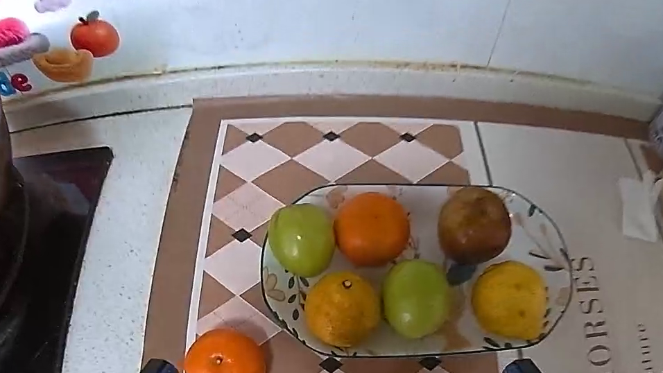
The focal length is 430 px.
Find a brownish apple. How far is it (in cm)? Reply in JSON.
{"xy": [475, 226], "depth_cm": 33.4}
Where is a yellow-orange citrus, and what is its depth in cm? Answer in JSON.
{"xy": [342, 308], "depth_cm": 30.3}
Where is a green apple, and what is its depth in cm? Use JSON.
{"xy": [300, 239], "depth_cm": 33.2}
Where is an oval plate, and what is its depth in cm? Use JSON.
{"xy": [557, 250], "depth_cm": 36.6}
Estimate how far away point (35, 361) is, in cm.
32.9
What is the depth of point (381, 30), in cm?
40.9
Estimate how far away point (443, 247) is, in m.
0.359
